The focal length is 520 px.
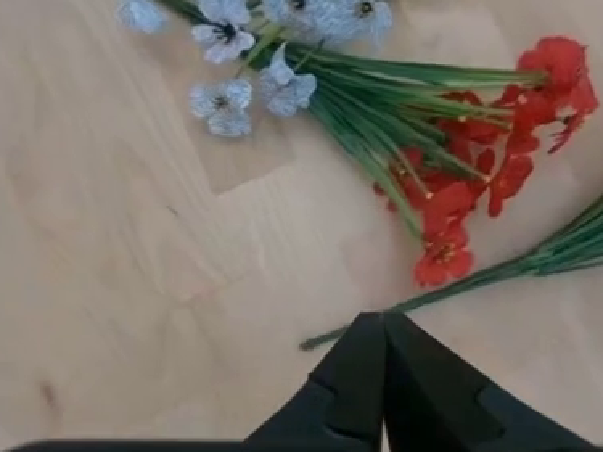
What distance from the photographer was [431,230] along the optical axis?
24.0 centimetres

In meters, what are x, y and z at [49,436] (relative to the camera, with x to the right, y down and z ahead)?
(-0.123, 0.103, 0.257)

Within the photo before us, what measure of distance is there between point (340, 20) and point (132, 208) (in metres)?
0.143

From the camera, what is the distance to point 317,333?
26.7 cm

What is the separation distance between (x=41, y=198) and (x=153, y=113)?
0.073 meters

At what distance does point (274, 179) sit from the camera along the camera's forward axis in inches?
11.08

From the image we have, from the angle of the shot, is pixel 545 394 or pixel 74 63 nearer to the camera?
pixel 545 394

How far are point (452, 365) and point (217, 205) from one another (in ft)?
0.706

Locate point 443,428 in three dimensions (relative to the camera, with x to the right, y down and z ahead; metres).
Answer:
(0.018, 0.025, 0.062)

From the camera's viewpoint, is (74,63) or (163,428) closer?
(163,428)

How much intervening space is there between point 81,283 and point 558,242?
247 millimetres

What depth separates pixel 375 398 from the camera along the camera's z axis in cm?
6.7

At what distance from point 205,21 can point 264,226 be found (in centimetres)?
11.8

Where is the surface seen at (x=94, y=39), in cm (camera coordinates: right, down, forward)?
(-11.3, -10.2, 29.4)

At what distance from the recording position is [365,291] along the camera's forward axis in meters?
0.272

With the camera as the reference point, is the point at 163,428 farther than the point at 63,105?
No

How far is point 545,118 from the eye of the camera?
0.784ft

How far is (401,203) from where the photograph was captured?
10.36 inches

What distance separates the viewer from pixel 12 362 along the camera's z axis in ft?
0.861

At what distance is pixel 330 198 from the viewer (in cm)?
28.0

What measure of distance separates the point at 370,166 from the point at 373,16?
0.239 ft
